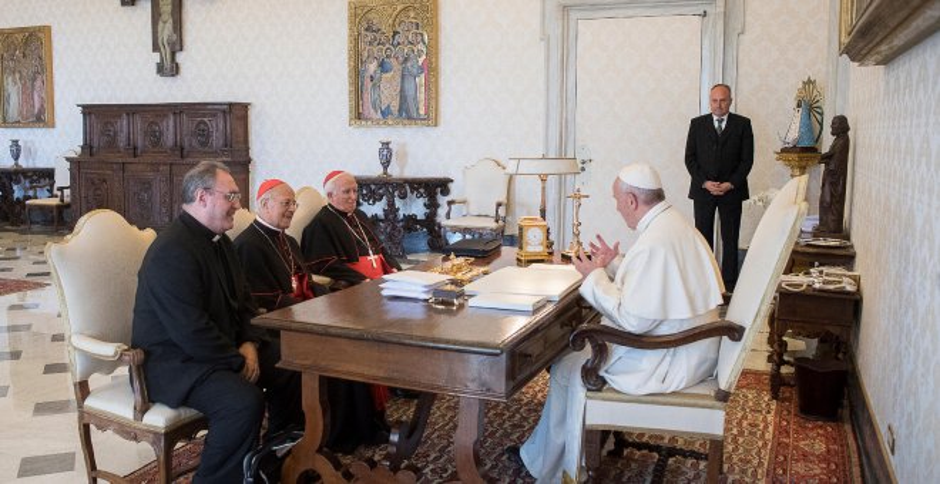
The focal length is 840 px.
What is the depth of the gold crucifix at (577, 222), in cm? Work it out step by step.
Endpoints: (579, 187), (570, 258)
Physical span ≈ 39.0 cm
Apparent span = √((579 − 570)² + (258 − 187)²) = 72 px
Distance = focal length × physical span ÷ apparent span = 840 × 39.0 ÷ 72 = 455.0 cm
